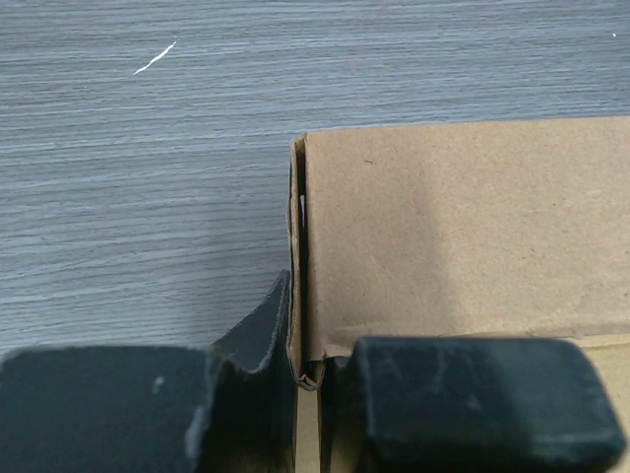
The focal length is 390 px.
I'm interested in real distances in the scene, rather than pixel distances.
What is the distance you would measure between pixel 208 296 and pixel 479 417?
14.5 centimetres

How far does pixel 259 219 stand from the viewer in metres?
0.171

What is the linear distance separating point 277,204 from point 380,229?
0.330 ft

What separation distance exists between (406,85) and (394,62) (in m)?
0.014

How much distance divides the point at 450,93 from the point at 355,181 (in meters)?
0.136

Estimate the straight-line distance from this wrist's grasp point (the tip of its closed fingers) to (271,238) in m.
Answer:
0.031

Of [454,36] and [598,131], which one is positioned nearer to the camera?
[598,131]

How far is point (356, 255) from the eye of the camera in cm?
7.6

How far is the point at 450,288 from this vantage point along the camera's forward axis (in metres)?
0.074

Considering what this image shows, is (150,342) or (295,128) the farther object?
(295,128)

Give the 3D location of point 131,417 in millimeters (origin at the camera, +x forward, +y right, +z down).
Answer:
(30, -15, 14)

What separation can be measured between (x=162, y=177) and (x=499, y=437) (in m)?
0.172

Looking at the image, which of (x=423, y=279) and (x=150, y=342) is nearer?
(x=423, y=279)

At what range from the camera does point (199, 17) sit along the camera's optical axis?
0.192m

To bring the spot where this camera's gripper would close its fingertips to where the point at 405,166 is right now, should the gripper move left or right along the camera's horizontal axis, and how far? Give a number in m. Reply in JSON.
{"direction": "right", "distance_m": 0.022}

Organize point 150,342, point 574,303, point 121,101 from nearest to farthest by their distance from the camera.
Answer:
point 574,303, point 150,342, point 121,101

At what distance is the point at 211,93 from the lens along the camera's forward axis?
0.602 ft

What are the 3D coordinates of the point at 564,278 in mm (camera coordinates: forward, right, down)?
(74, 48, 8)

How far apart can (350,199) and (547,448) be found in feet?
0.187

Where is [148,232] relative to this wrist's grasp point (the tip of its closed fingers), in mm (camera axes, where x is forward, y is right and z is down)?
(18, -70, -21)

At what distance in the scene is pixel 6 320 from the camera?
6.19 inches

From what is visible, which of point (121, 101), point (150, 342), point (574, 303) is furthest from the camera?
point (121, 101)

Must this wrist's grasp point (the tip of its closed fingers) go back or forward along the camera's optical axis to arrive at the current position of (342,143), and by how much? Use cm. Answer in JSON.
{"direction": "back", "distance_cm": 6.6}

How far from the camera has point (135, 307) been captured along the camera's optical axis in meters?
0.160

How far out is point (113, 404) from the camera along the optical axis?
1.21 inches

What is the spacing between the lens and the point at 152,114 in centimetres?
18.0

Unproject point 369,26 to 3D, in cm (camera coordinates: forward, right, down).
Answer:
(19.5, 2.7, -10.8)
